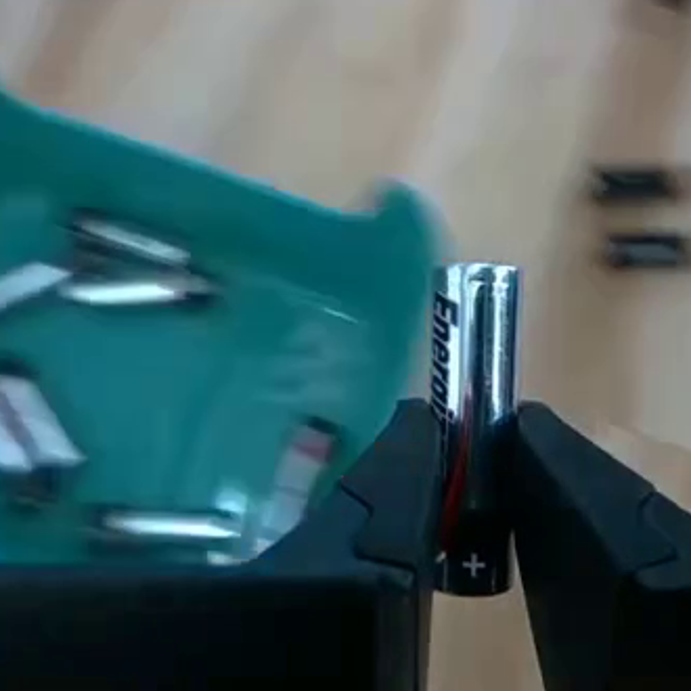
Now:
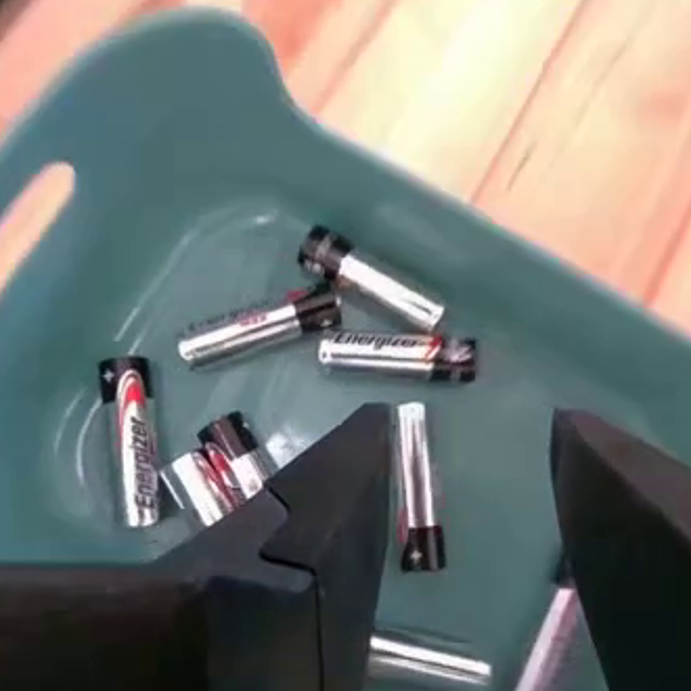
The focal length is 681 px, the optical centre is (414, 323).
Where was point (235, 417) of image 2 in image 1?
[6, 355]
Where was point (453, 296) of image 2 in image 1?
[199, 241]
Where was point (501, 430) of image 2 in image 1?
[244, 338]
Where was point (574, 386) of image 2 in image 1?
[305, 295]
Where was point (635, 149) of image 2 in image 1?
[349, 112]
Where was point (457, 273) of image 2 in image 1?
[193, 218]
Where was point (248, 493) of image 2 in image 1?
[22, 412]
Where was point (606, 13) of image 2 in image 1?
[317, 17]
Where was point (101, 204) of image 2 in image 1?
out of view
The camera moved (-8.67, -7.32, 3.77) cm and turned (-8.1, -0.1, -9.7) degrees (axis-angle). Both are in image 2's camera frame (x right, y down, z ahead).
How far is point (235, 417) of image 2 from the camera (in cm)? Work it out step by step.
Same point in image 1: (6, 355)
Lens distortion: small
With the camera's turn undone = (6, 355) rotated by (8.1, 0.1, 9.7) degrees = (12, 189)
Parallax in y = 189 − 417 = -228 px
Pixels from centre = 189 − 323 = -134 px
Depth = (focal length × move down − pixels from centre × move ahead) ÷ parallax = (681 × (-7.32) − (-134) × 3.77) ÷ (-228) = (-4984.92 − (-505.18)) ÷ (-228) = -4479.74 ÷ (-228) = 19.6 cm
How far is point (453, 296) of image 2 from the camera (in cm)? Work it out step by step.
Same point in image 1: (199, 241)
Lens distortion: small
With the camera's turn undone = (199, 241) rotated by (8.1, 0.1, 9.7) degrees = (219, 105)
Parallax in x = 219 − 453 = -234 px
Pixels from centre = 219 − 414 = -195 px
Depth = (focal length × move right − pixels from centre × move ahead) ÷ parallax = (681 × (-8.67) − (-195) × 3.77) ÷ (-234) = (-5904.27 − (-735.15)) ÷ (-234) = -5169.12 ÷ (-234) = 22.1 cm
